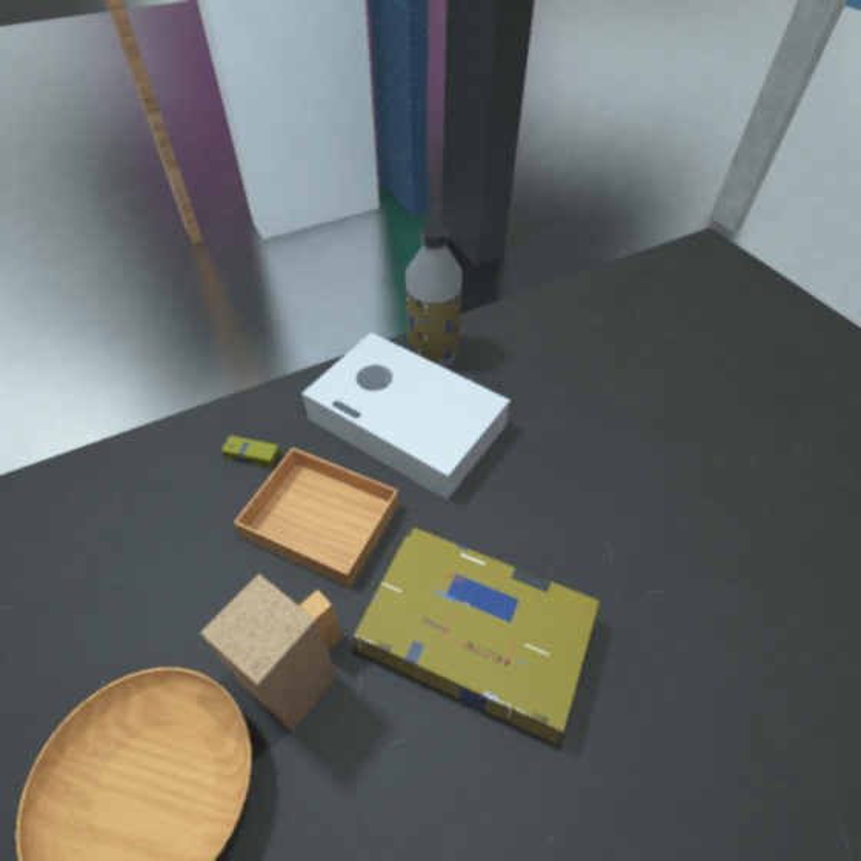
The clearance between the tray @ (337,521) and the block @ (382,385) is 1.5 inches.
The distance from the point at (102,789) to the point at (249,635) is 8.1 inches.
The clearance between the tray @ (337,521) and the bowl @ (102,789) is 5.4 inches.
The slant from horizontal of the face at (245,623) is 0 deg.
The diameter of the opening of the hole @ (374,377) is 1.8 inches.
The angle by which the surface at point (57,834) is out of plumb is 52 deg.
